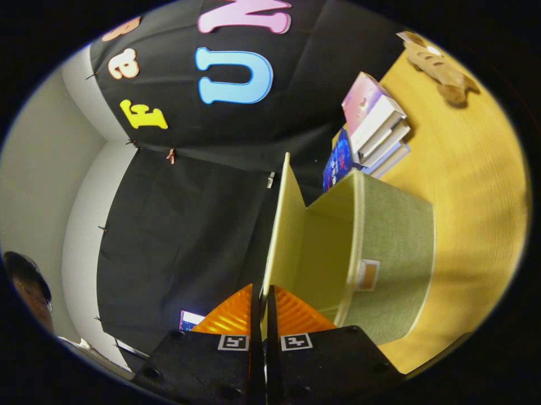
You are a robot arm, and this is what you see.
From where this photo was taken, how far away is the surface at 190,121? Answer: 89.8 centimeters
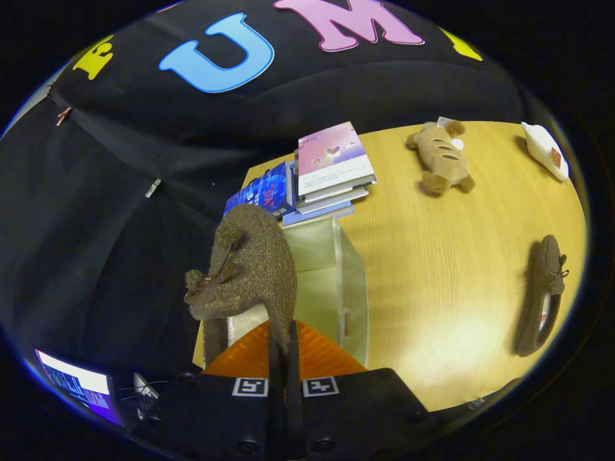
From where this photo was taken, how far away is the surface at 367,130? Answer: 63.1 centimeters
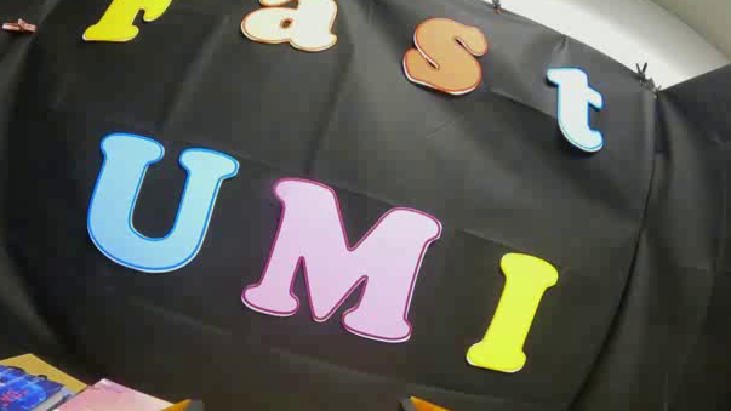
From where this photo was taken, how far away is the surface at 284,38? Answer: 92.2 centimeters
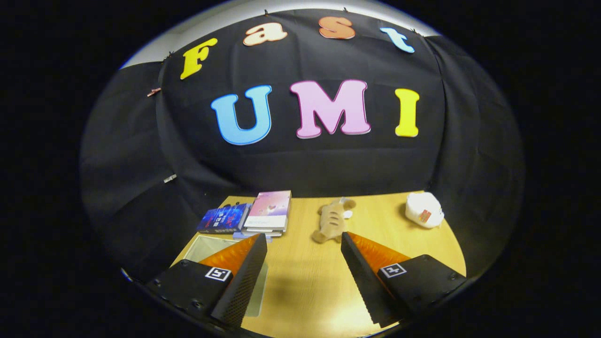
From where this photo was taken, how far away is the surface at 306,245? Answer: 52.6 centimeters
